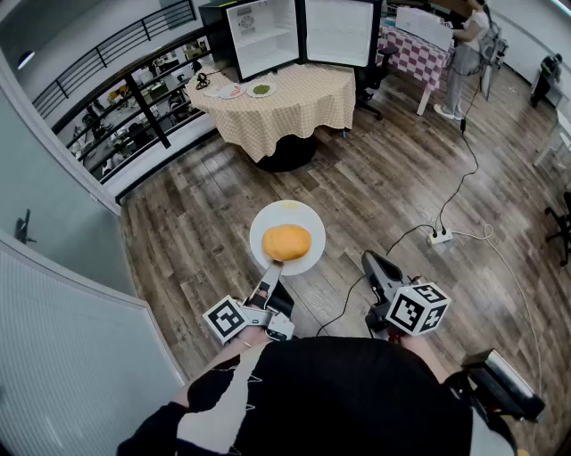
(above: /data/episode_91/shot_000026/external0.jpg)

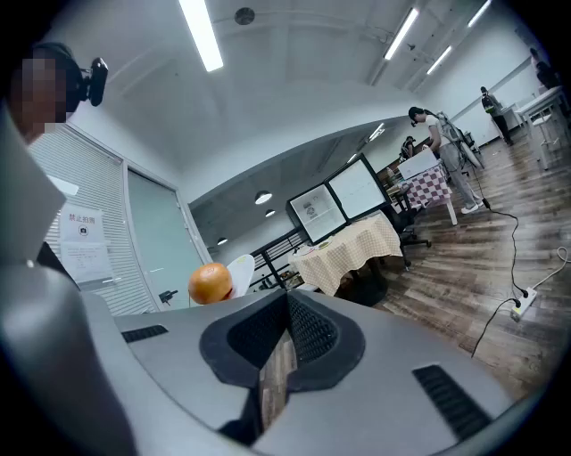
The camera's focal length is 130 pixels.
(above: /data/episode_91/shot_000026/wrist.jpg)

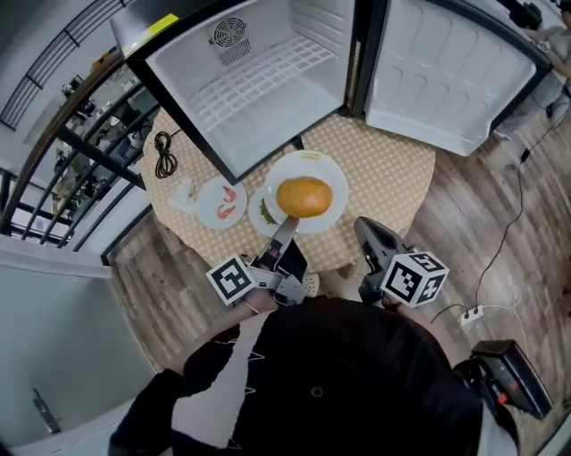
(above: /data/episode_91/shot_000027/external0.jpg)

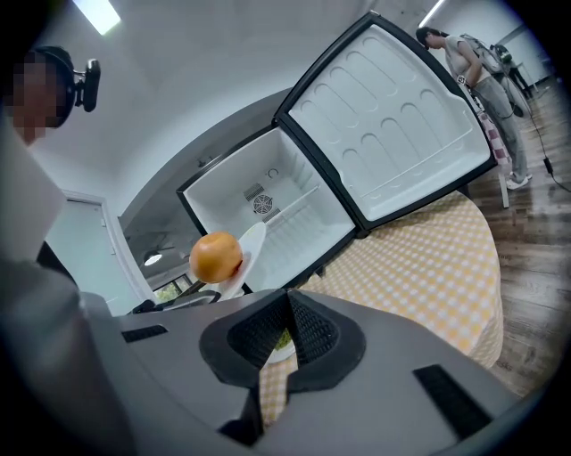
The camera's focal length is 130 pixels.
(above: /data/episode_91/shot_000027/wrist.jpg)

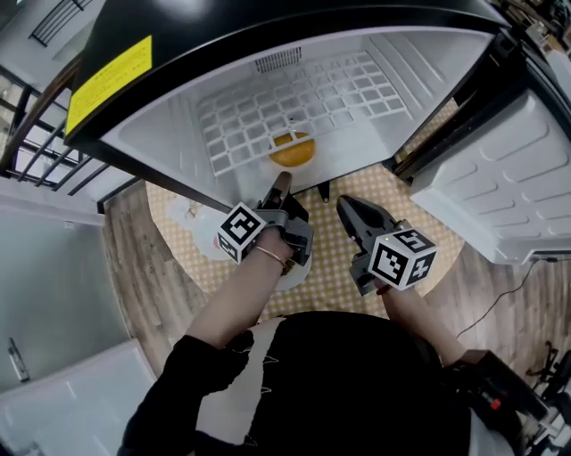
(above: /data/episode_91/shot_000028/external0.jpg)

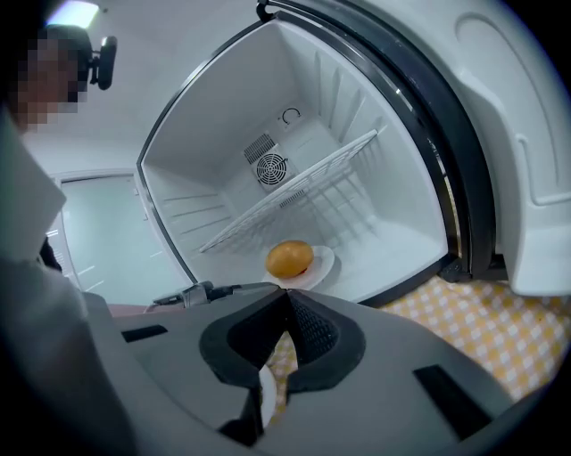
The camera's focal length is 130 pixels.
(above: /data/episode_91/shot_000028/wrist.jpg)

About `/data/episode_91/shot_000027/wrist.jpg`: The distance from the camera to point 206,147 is 1.32 m.
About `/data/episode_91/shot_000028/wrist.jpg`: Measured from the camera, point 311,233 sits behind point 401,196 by 0.21 m.
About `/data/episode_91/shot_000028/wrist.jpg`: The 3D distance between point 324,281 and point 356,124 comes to 0.27 m.
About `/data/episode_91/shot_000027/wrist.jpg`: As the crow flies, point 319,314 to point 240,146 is 0.48 m.
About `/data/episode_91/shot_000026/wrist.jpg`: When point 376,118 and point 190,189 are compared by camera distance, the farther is point 376,118.
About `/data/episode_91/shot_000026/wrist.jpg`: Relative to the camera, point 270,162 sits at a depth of 2.23 m.
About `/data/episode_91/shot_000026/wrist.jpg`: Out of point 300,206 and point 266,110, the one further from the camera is point 266,110.
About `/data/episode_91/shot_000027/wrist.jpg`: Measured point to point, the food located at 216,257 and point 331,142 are 0.38 m apart.
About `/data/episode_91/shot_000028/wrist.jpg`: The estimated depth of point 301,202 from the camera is 0.36 m.
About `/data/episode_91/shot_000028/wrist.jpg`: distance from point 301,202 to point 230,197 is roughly 0.22 m
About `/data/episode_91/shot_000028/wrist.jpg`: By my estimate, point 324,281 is 0.23 m from the camera.
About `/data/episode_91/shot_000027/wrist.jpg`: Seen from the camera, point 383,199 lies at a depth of 0.30 m.
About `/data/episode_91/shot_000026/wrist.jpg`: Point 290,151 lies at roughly 2.23 m from the camera.
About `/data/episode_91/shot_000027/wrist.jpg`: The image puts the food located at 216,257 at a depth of 0.15 m.
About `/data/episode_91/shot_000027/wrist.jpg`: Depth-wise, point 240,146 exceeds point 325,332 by 0.33 m.
